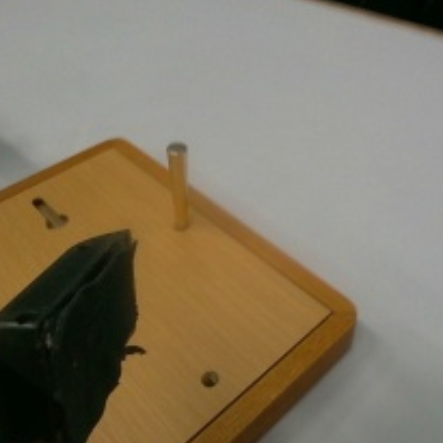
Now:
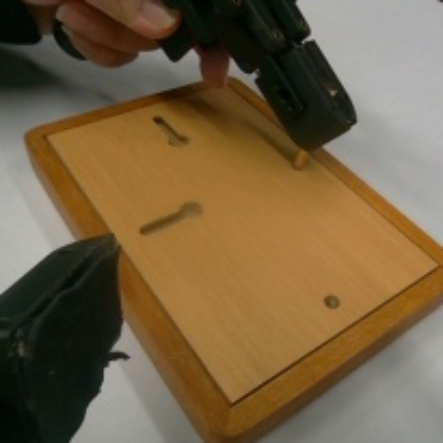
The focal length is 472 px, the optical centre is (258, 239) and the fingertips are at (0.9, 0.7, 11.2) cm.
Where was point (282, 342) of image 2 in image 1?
[152, 439]
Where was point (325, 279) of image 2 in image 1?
[203, 353]
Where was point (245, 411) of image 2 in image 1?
out of view
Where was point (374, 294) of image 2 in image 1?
[258, 361]
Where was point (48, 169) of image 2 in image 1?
out of view
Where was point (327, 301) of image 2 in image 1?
[205, 379]
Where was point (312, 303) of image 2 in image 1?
[188, 385]
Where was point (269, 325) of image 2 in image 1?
[138, 421]
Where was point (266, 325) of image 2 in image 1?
[136, 421]
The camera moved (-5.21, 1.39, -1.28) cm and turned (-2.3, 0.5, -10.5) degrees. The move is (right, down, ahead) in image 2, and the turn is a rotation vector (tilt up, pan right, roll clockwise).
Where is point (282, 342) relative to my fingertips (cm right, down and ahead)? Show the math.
In image 1: (152, 439)
Lens distortion: small
Without the rotation = (152, 439) rotated by (2.3, -0.5, 10.5) degrees = (117, 395)
Parallax in x = 117 − 282 = -165 px
Pixels from centre = 117 − 258 = -141 px
Depth = (focal length × move right − pixels from centre × move ahead) ÷ parallax = (472 × (-5.21) − (-141) × (-1.28)) ÷ (-165) = (-2459.12 − 180.48) ÷ (-165) = -2639.6 ÷ (-165) = 16.0 cm
Right of the camera = (x − centre x) × depth ÷ focal length = (282 − 258) × 16.0 ÷ 472 = 0.8 cm
Down from the camera = (y − centre y) × depth ÷ focal length = (342 − 239) × 16.0 ÷ 472 = 3.5 cm
Offset = (right, down, depth) − fingertips = (0.8, 3.5, 16.0) − (0.9, 0.7, 11.2) = (-0.1, 2.8, 4.8) cm
Between the fingers? no
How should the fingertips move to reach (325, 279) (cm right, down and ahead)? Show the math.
In image 1: (203, 353)
Lens distortion: small
Without the rotation = (203, 353) rotated by (2.3, -0.5, 10.5) degrees = (181, 321)
Parallax in x = 181 − 325 = -144 px
Pixels from centre = 181 − 258 = -77 px
Depth = (focal length × move right − pixels from centre × move ahead) ÷ parallax = (472 × (-5.21) − (-77) × (-1.28)) ÷ (-144) = (-2459.12 − 98.56) ÷ (-144) = -2557.68 ÷ (-144) = 17.8 cm
Right of the camera = (x − centre x) × depth ÷ focal length = (325 − 258) × 17.8 ÷ 472 = 2.5 cm
Down from the camera = (y − centre y) × depth ÷ focal length = (279 − 239) × 17.8 ÷ 472 = 1.5 cm
Offset = (right, down, depth) − fingertips = (2.5, 1.5, 17.8) − (0.9, 0.7, 11.2) = (1.6, 0.8, 6.6) cm
Between the fingers? no
